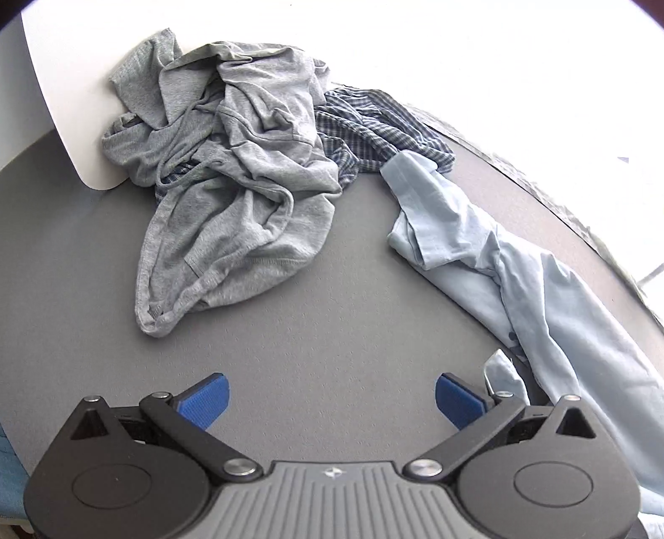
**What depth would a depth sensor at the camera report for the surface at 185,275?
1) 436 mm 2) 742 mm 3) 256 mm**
3)

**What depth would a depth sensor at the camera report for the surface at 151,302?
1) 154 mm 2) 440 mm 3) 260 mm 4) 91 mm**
3)

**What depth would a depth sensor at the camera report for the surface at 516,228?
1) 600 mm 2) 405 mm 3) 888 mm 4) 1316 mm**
2)

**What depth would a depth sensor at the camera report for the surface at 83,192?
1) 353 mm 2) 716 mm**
1)

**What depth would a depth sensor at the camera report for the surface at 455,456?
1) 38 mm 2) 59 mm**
2)

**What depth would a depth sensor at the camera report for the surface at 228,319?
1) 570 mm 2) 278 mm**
2)

